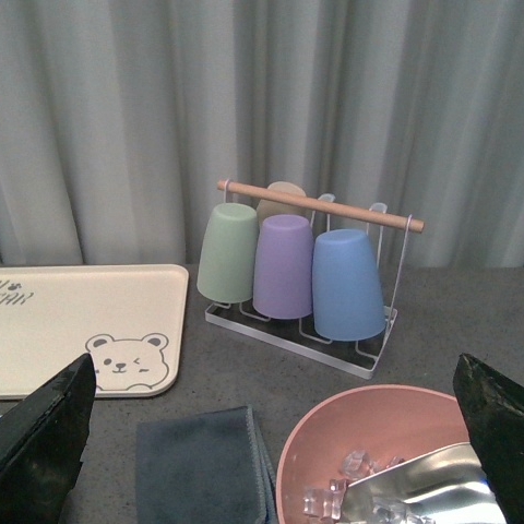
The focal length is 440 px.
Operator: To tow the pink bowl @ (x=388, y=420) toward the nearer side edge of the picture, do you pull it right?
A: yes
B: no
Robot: A: yes
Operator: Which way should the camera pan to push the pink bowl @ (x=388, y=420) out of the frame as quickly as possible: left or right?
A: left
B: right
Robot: A: left
